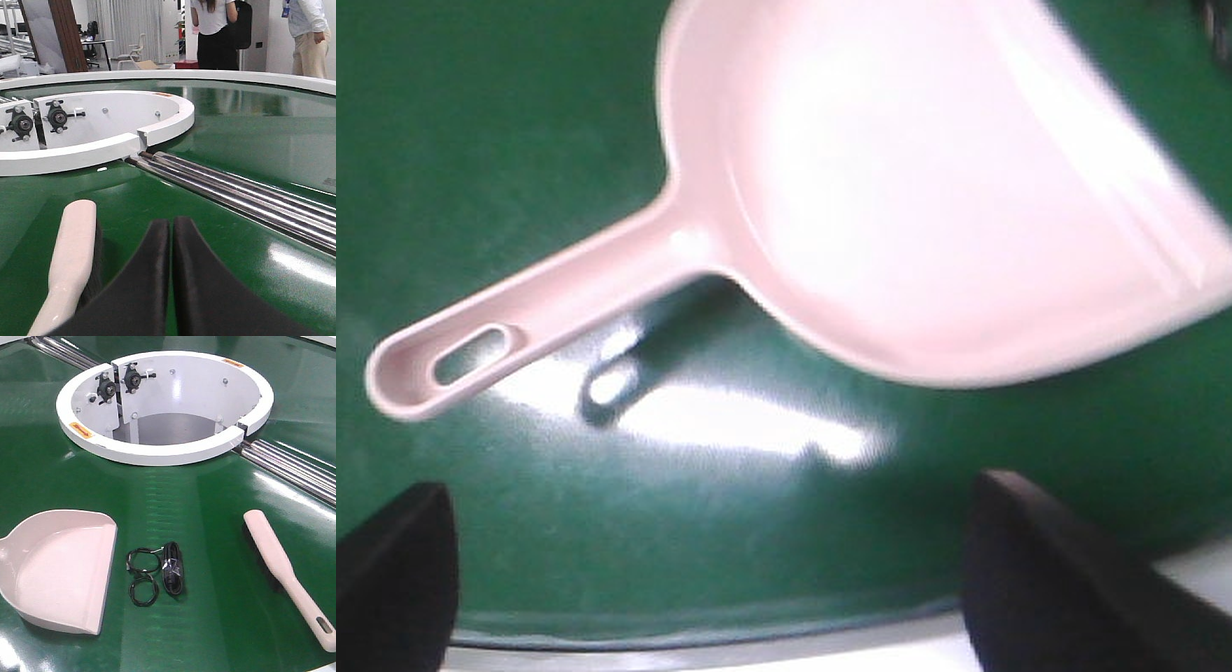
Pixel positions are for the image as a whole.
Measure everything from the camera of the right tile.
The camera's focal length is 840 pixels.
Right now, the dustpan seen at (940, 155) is 26.3 cm from the gripper tips.
